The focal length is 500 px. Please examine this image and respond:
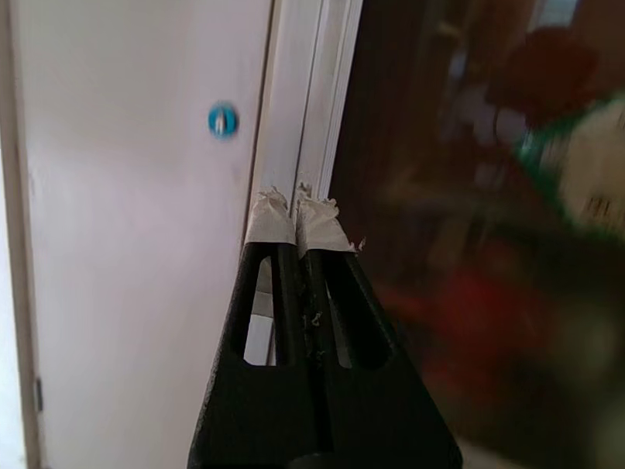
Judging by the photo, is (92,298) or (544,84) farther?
(92,298)

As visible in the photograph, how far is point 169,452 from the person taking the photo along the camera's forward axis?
1037 millimetres

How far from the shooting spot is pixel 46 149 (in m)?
0.917

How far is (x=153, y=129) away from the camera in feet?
2.656

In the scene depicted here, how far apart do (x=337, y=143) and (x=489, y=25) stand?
0.154m

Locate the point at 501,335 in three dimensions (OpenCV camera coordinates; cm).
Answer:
(17.9, 9.6, 50.7)

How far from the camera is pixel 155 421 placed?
1026mm

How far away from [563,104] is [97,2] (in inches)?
28.01

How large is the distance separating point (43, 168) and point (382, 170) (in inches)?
29.49

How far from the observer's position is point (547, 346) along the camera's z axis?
19.32 inches

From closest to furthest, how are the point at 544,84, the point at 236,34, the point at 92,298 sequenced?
1. the point at 544,84
2. the point at 236,34
3. the point at 92,298

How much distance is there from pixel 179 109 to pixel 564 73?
1.826ft

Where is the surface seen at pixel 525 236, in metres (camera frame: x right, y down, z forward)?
(0.183, 0.002, 0.462)

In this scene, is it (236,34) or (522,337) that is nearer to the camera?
(522,337)

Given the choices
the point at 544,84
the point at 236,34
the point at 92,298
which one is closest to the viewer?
the point at 544,84

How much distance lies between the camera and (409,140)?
46.5 centimetres

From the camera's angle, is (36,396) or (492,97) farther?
(36,396)

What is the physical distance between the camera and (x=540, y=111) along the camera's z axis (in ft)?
1.373

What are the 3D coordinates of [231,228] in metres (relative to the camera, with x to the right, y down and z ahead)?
(-0.133, -0.011, 0.810)

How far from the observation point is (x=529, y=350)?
1.639 ft

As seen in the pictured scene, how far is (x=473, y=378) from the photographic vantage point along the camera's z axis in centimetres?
53.3

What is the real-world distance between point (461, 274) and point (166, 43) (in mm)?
558

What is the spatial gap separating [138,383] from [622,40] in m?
0.966
